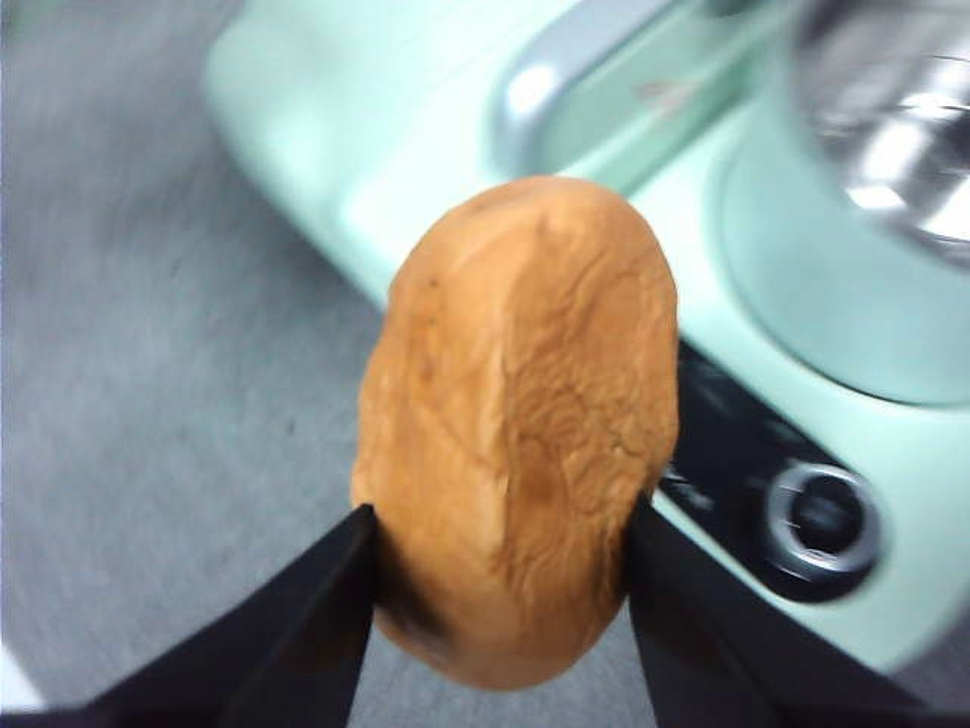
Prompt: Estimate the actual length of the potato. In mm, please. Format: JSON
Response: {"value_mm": 80}

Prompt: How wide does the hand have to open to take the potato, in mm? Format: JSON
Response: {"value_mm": 51}

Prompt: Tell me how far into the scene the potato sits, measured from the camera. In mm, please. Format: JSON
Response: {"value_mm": 98}

